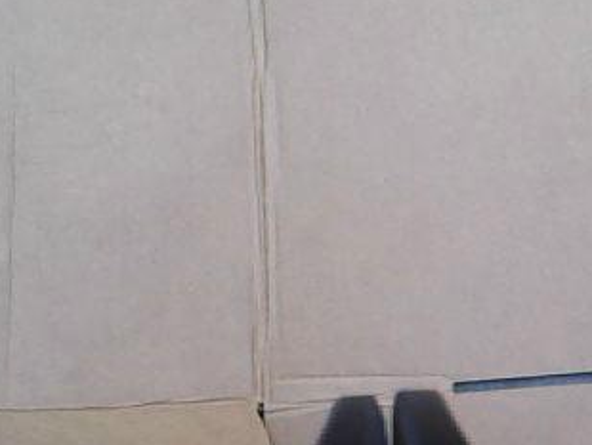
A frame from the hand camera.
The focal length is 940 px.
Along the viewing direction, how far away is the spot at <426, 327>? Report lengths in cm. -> 29.1 centimeters.
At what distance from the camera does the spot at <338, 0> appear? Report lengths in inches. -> 13.1 inches.
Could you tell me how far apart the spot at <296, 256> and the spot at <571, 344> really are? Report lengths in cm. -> 9.0 centimeters.
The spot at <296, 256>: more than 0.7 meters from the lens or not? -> No.
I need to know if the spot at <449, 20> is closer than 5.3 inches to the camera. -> No.
